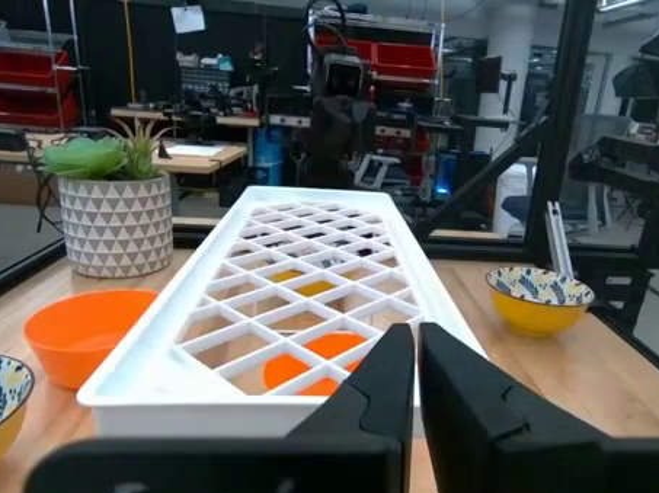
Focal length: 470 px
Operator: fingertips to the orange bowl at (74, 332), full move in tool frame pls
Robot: 11.3 in to the left, 5.8 in down, 11.3 in forward.
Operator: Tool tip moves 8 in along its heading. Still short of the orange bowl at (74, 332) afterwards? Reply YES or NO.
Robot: YES.
